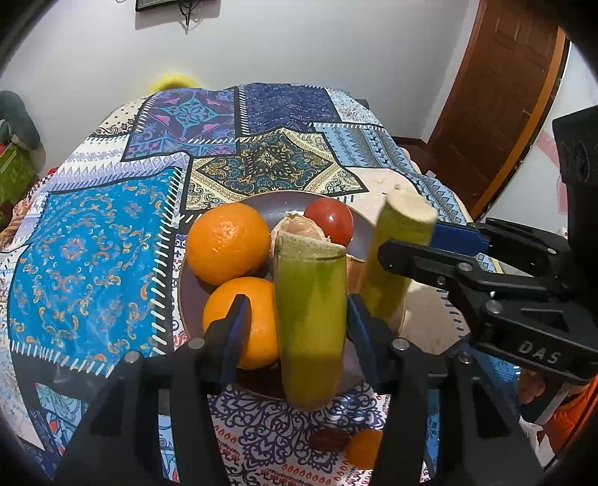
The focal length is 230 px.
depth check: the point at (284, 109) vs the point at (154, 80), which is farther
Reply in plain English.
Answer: the point at (154, 80)
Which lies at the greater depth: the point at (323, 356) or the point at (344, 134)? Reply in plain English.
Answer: I'd go with the point at (344, 134).
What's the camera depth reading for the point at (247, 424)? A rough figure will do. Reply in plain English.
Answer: Approximately 119 millimetres.
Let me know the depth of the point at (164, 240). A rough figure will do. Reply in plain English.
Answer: About 194 millimetres.
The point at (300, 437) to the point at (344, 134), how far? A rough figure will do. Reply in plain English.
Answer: approx 459 millimetres
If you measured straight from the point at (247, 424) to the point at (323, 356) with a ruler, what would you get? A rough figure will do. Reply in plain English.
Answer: Straight line: 90 millimetres.
